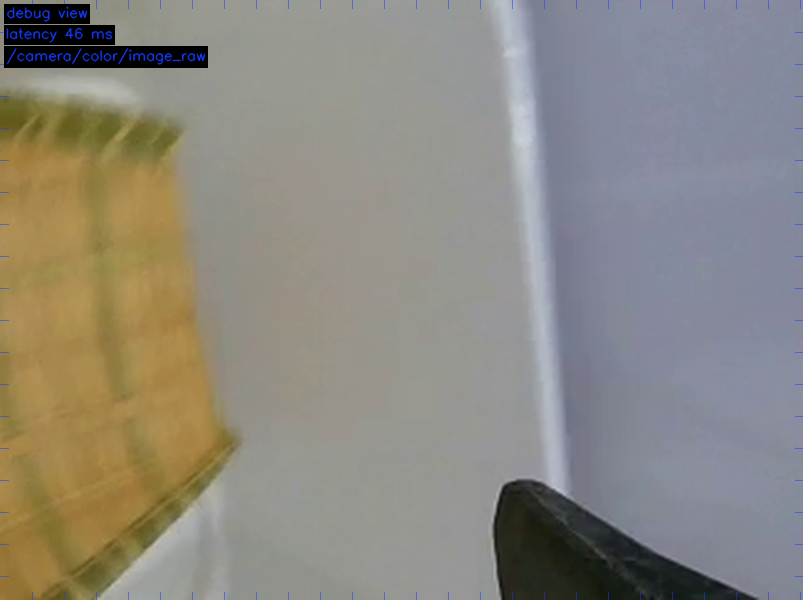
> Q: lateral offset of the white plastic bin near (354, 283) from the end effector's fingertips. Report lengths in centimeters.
3.8 centimetres right
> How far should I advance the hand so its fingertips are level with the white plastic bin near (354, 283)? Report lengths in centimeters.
16.8 centimetres
